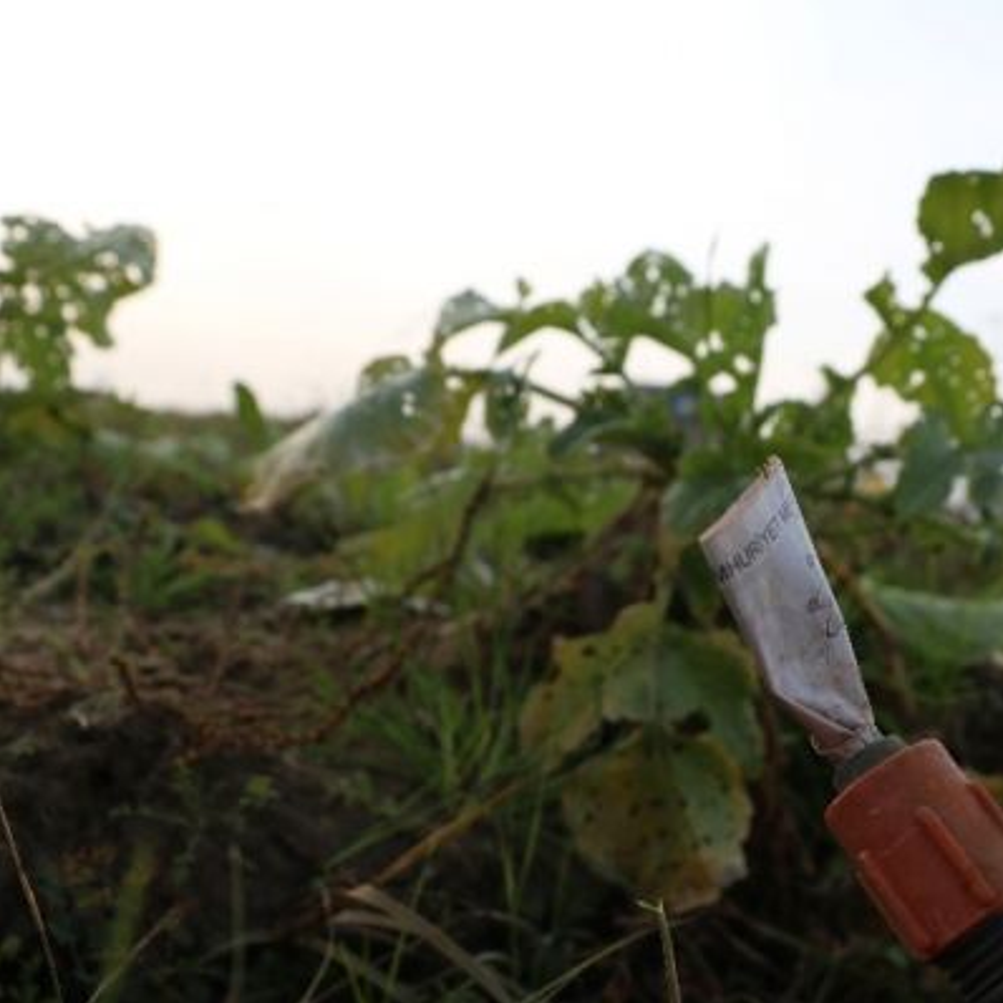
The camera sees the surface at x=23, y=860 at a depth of 17.8 inches.
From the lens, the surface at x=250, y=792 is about 19.6 inches away.
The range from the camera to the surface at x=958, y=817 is 14.5 inches.
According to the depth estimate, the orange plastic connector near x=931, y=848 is 14.4 inches from the camera.
